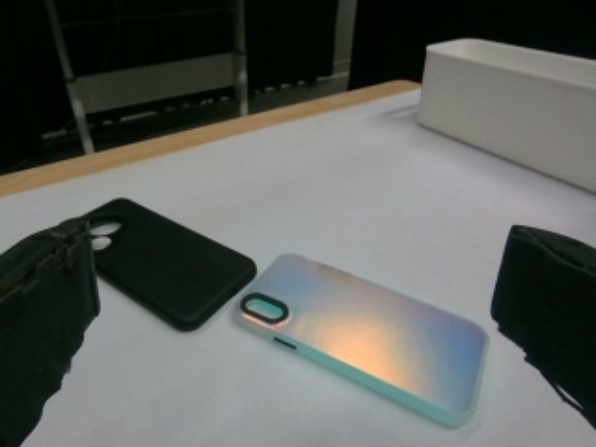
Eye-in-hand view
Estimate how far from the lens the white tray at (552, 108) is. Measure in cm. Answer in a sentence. From where the picture was taken, the white tray at (552, 108) is about 38.6 centimetres away.
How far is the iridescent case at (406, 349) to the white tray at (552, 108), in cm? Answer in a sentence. The iridescent case at (406, 349) and the white tray at (552, 108) are 30.8 centimetres apart.
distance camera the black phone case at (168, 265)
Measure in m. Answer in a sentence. Along the camera's viewing axis, the black phone case at (168, 265) is 0.298 metres out.
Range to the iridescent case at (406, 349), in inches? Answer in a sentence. From the lens, the iridescent case at (406, 349) is about 9.3 inches away.
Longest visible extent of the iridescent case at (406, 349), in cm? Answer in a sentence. Judging from the image, the iridescent case at (406, 349) is about 14.7 centimetres long.
